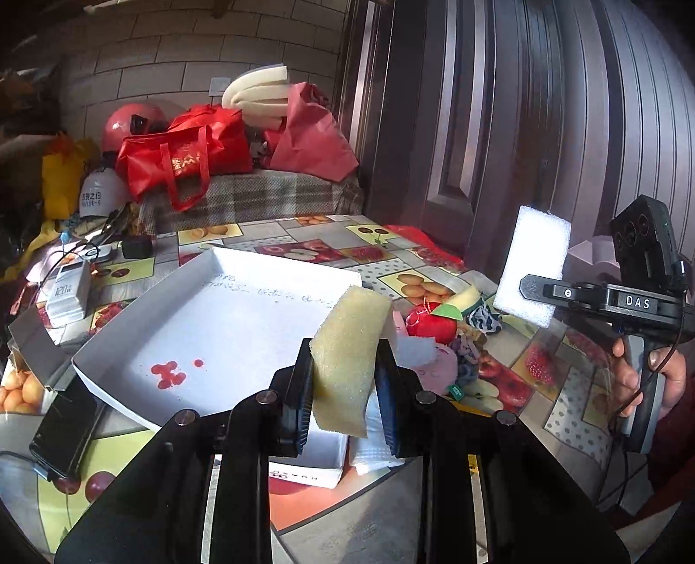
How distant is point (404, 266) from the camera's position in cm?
54.4

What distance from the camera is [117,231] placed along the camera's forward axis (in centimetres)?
56.4

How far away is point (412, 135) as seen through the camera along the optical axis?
0.915 meters

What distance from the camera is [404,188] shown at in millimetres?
1010

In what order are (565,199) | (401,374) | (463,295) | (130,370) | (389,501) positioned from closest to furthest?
1. (401,374)
2. (389,501)
3. (130,370)
4. (463,295)
5. (565,199)

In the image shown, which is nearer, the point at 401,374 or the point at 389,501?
the point at 401,374

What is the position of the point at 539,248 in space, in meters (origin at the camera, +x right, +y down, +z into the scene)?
(0.148, -0.026, 0.168)

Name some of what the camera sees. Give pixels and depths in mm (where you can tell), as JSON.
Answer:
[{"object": "phone", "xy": [63, 430]}, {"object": "white box", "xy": [129, 347], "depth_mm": 215}]

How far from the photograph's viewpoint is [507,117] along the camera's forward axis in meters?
0.588

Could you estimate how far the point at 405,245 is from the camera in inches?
26.08

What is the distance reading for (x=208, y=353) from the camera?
248 millimetres

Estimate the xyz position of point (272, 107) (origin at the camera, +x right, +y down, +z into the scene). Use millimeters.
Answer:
(-241, -565, 714)

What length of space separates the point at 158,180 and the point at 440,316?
72.2 centimetres

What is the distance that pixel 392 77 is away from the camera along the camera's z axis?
29.79 inches

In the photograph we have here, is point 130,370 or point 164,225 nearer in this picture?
point 130,370

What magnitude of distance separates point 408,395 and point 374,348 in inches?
1.03

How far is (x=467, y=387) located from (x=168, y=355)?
0.327 meters

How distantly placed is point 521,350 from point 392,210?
2.620 feet
